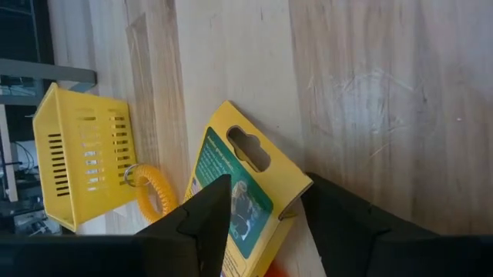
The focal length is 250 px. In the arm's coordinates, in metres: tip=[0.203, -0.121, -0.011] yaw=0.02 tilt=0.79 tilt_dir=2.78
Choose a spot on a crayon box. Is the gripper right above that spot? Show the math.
Crayon box: pixel (243, 201)
Going straight down, the gripper lands at: (271, 184)
Offset right in the image: about -0.002 m
Offset up in the image: about -0.004 m
Image right, in the arm's axes = (cos(yaw), sin(yaw)) = (cos(0.02), sin(0.02)) = (1.000, 0.020)
Image up, in the arm's axes = (-sin(yaw), cos(yaw)) = (-0.020, 1.000)
Move = offset right * image right + offset up * image up = -0.002 * (1.000, 0.020) + (-0.004) * (-0.020, 1.000) = (-0.002, -0.004) m
New position = tip + move = (0.203, -0.121) + (-0.002, -0.004) = (0.201, -0.125) m
Distance to move = sqrt((-0.002)^2 + (-0.004)^2) = 0.004 m
Lined up (within 0.02 m)? 0.004 < 0.02, so yes
